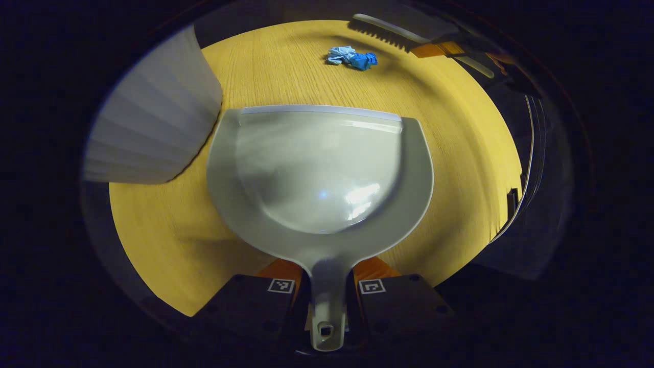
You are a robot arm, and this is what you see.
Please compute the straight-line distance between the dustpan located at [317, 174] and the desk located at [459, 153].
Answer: 23.4 centimetres
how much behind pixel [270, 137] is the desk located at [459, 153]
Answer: 3.9 centimetres
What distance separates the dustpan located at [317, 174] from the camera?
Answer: 16.0 centimetres
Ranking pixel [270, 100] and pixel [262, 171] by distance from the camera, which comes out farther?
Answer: Pixel [270, 100]
